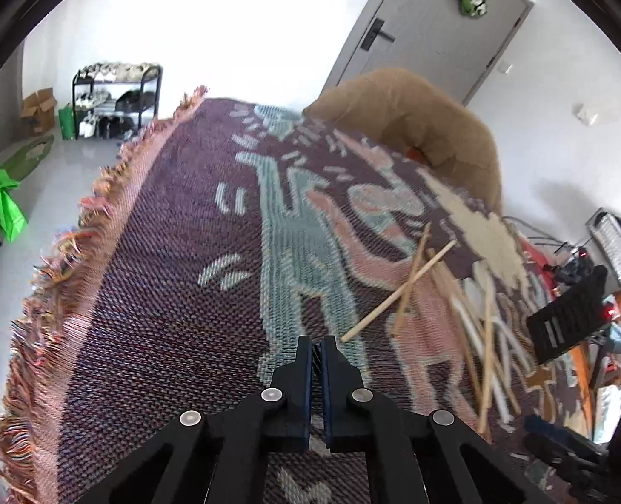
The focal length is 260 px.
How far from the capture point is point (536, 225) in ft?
2.653

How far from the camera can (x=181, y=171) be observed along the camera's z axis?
0.657 ft

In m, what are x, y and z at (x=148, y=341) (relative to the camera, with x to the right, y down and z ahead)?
(-0.085, 0.045, 0.112)

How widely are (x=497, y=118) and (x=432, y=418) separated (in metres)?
1.666

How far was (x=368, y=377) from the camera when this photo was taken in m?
0.147

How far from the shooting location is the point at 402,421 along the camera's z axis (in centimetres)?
6.1

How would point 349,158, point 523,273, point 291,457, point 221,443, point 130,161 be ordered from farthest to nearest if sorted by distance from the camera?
point 523,273
point 349,158
point 130,161
point 291,457
point 221,443

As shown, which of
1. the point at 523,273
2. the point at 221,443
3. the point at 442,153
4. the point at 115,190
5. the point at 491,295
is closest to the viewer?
the point at 221,443

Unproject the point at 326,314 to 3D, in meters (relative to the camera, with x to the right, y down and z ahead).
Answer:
(0.010, 0.041, 0.166)

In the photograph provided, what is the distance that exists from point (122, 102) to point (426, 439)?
181.2cm

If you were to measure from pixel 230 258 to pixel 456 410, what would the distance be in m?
0.200

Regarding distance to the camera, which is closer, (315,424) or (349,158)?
(315,424)

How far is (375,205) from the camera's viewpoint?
0.910ft

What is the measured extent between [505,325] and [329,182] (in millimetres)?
268

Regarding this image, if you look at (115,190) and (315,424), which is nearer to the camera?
(315,424)

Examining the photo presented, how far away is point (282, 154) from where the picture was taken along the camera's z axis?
276 mm

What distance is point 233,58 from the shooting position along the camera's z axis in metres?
1.184

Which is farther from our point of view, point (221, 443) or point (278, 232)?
point (278, 232)

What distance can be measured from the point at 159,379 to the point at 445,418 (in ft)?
0.412

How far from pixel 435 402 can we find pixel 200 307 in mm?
170

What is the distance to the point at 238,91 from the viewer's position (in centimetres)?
135.5

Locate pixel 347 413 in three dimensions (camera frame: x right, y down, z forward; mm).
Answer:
(12, 50, 69)

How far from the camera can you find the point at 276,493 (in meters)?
0.086
